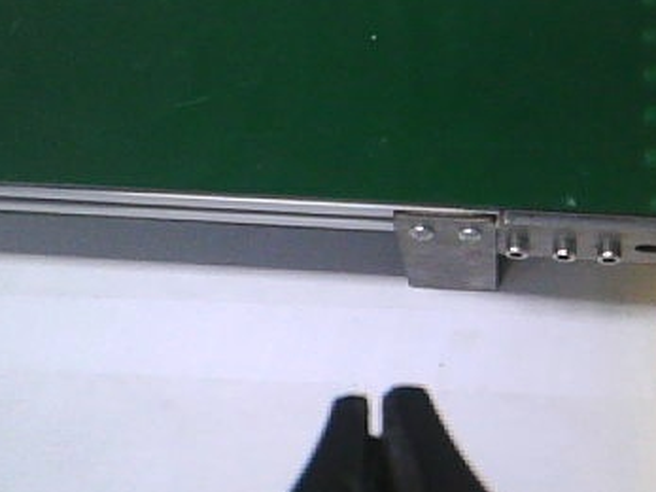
Depth difference? the spot at pixel (29, 65) vs. the spot at pixel (358, 421).
Options: 37.8 cm | 23.2 cm
Answer: 23.2 cm
